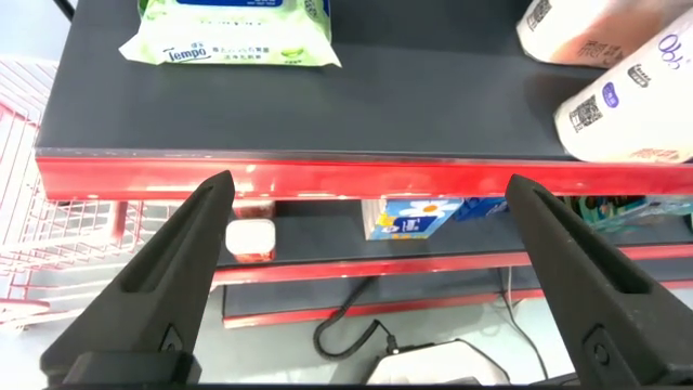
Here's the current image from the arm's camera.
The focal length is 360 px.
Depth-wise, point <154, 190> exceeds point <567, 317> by 227 mm.
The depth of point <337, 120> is 350 mm.
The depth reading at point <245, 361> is 1082 mm.
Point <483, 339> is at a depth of 1211 mm.
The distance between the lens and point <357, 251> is 744 mm.
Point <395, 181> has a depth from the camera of 351 mm.
